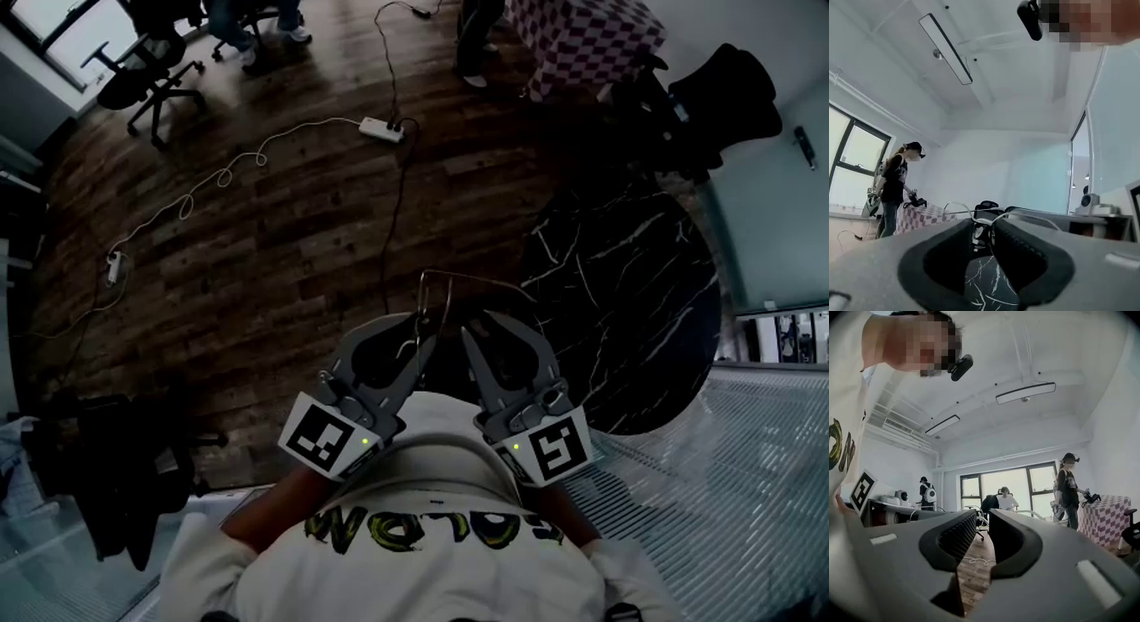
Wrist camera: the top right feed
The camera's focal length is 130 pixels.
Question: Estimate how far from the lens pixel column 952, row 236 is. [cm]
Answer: 7.6 cm.

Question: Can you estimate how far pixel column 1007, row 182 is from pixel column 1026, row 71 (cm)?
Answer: My estimate is 225.0 cm.

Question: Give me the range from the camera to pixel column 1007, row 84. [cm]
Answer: Pixel column 1007, row 84 sits about 265.2 cm away.

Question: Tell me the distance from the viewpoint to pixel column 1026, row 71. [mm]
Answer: 2201 mm.

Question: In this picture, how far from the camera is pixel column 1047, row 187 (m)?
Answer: Looks like 2.258 m.

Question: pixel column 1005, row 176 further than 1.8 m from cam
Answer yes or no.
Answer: yes

